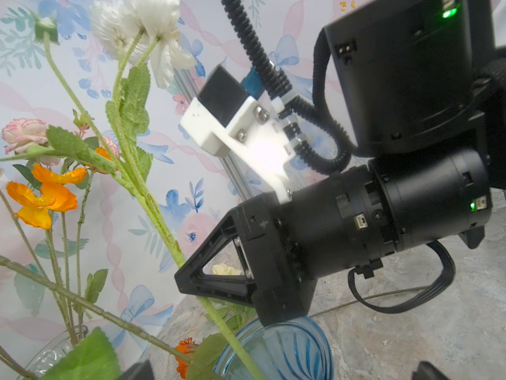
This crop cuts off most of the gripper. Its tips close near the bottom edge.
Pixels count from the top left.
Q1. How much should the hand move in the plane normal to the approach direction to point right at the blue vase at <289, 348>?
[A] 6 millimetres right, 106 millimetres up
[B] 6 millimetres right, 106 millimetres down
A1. B

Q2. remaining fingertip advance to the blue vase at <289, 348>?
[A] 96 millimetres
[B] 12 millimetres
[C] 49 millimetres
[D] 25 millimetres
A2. A

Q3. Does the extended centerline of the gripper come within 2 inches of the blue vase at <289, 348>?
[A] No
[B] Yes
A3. A

